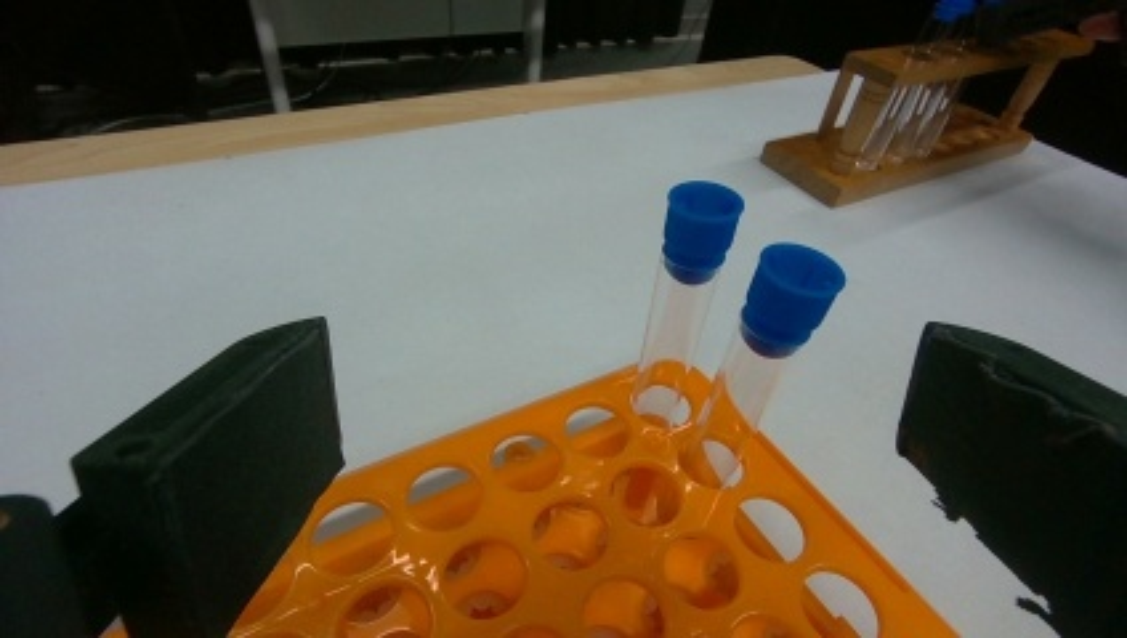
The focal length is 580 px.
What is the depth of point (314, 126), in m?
0.424
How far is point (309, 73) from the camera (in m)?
1.958
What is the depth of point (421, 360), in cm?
24.0
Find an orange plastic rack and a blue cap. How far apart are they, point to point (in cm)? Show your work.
Orange plastic rack: pixel (530, 530), depth ≈ 13.6 cm
Blue cap: pixel (796, 285), depth ≈ 10.8 cm
Offset in the image plane ≈ 7.6 cm
Depth offset = 13.6 - 10.8 = 2.8 cm
Distance = √(offset in the image plane² + depth offset²) = √(7.6² + 2.8²) = 8.1 cm
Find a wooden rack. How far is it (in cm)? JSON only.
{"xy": [812, 158], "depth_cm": 38.7}
